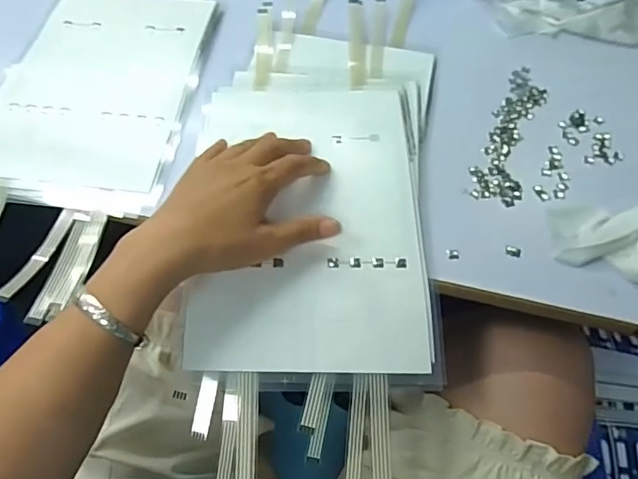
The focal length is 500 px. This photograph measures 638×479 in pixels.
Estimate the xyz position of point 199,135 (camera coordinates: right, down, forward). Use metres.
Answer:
(-0.106, -0.090, 0.435)

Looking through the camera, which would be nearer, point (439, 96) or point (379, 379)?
point (379, 379)

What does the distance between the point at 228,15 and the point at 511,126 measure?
0.295 m

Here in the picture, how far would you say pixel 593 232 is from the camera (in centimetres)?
39.4

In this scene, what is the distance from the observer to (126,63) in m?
0.474

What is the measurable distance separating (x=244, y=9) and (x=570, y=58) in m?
0.318

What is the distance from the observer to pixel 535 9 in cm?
53.5

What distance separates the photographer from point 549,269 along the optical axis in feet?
1.260

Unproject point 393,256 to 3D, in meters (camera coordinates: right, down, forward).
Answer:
(0.054, 0.013, 0.379)

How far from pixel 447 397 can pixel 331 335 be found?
133 millimetres

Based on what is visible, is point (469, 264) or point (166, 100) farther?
point (166, 100)

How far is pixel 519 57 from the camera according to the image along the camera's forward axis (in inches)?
20.03

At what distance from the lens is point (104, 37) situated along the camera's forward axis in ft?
1.614

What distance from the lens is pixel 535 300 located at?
0.370m

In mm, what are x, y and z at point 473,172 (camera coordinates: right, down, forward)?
(125, -54, 433)

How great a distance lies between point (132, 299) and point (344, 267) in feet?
0.509

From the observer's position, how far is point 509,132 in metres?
0.457

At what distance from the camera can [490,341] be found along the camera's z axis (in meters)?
0.420

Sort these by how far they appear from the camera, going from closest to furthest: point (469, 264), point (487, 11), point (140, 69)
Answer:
point (469, 264) → point (140, 69) → point (487, 11)

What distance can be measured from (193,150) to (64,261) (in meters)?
0.139

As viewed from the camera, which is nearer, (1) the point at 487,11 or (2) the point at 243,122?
(2) the point at 243,122

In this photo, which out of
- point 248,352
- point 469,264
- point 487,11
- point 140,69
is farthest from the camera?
point 487,11

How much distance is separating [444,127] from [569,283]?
0.545 feet
